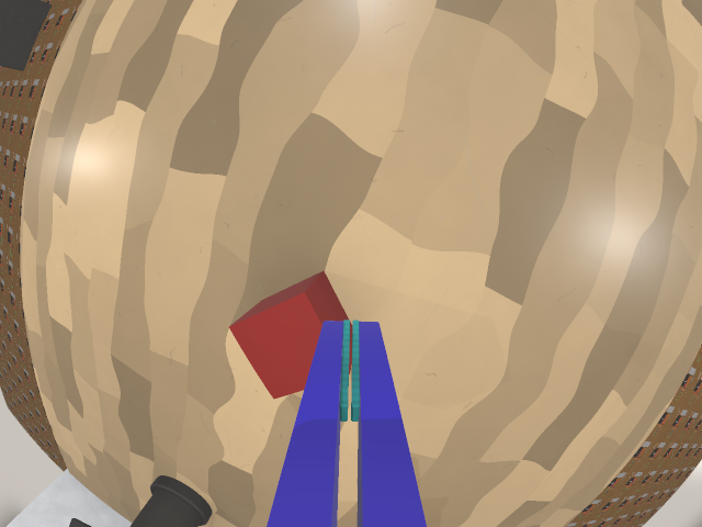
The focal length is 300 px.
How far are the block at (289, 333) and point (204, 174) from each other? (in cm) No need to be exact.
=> 13 cm
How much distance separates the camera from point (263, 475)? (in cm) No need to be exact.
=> 25 cm
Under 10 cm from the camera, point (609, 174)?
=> no
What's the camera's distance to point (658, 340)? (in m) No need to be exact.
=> 0.18 m
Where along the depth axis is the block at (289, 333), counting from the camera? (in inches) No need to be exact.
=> 6 in
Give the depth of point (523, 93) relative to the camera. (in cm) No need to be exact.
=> 16 cm
